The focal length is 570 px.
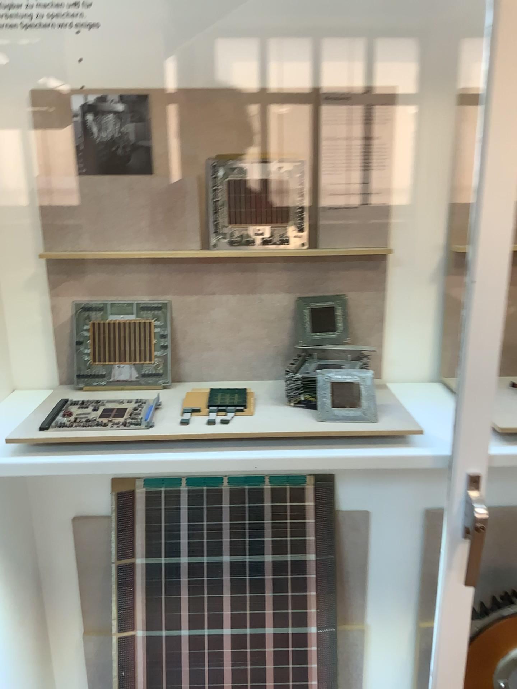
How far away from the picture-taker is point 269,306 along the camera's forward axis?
1.23 m

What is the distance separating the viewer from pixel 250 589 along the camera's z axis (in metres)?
1.35

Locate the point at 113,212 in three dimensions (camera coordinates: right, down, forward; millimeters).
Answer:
(-294, -253, 1168)

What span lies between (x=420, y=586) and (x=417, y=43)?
1.27 m

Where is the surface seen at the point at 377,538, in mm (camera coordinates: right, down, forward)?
(294, 496, 1411)

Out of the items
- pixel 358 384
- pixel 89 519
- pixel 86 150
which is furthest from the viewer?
pixel 89 519

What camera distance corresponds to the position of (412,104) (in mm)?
1140

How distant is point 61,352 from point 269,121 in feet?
2.14

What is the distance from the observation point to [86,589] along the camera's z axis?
143cm

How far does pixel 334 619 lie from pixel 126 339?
868mm

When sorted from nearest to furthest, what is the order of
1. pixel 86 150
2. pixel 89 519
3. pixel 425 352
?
pixel 86 150
pixel 425 352
pixel 89 519

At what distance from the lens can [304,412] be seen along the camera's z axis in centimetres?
108

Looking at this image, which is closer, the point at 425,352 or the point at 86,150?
the point at 86,150

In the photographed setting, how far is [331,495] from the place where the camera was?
4.47 feet

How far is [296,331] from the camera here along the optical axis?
1.23 m

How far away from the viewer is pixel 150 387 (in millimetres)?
1222

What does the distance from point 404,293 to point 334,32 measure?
538 mm

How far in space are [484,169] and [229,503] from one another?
0.92 m

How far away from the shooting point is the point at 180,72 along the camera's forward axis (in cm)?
113

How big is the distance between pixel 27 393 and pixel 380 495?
2.76 feet

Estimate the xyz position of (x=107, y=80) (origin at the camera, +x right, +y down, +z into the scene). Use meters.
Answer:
(-0.29, -0.50, 1.13)

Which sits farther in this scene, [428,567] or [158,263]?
[428,567]
